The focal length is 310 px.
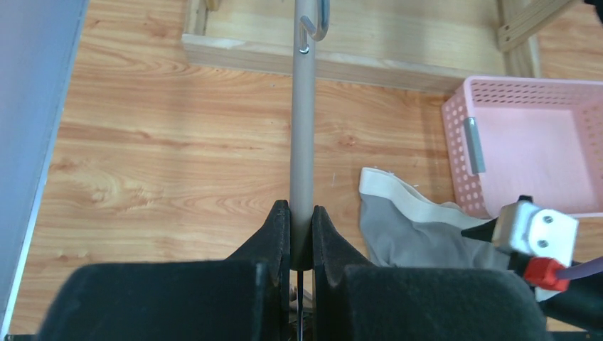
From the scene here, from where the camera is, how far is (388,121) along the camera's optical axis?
1.626 ft

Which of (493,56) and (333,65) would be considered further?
(493,56)

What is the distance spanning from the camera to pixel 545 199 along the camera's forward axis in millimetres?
505

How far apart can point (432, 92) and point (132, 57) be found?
1.572 ft

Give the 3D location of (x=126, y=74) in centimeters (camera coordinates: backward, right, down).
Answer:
(-44.6, -26.4, -14.5)

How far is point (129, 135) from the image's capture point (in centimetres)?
42.6

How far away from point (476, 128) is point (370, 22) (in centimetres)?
26.0

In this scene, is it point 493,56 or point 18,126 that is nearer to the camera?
point 18,126

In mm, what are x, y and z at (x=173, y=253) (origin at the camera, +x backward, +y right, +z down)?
(-400, -175, 104)

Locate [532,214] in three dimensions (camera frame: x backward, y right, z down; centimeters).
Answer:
(-23.2, 17.2, 3.2)

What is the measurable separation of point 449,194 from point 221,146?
1.172 ft

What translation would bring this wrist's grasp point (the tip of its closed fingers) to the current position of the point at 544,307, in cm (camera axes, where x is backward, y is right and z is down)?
(-11.7, 20.9, 9.9)

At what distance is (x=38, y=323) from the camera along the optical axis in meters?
0.360

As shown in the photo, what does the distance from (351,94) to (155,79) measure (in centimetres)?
30.0

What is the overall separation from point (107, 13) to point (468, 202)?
612mm

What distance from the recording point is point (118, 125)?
1.402 ft

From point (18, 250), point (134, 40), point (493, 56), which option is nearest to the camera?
point (18, 250)

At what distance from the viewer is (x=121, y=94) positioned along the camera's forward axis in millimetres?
438

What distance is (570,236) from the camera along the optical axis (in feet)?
0.740

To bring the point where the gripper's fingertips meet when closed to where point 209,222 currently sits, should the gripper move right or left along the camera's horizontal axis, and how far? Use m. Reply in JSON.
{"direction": "left", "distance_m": 0.132}

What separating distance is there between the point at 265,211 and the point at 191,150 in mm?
137

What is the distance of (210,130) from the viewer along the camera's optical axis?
44.7 centimetres

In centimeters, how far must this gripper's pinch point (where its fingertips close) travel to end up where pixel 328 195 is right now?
30.4

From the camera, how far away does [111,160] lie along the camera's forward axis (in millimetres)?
415

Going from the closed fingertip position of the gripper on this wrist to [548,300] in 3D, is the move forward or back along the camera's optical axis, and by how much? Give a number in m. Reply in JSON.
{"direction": "forward", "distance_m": 0.114}

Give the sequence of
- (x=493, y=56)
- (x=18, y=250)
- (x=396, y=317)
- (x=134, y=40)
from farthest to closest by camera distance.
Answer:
(x=493, y=56)
(x=134, y=40)
(x=18, y=250)
(x=396, y=317)
